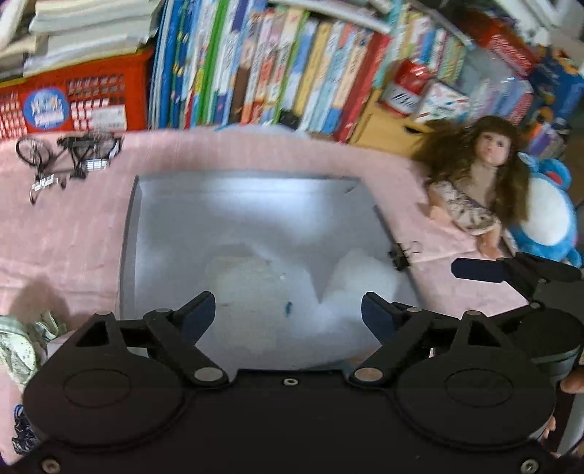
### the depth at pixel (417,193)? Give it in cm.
approx. 46.1 centimetres

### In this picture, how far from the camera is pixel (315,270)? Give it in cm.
approx. 29.6 centimetres

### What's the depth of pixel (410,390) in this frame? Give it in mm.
approx. 50 millimetres

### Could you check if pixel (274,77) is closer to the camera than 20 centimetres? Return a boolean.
false

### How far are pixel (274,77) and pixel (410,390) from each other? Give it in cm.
approx. 45.5 centimetres

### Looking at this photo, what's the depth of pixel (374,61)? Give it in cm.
approx. 37.2 centimetres

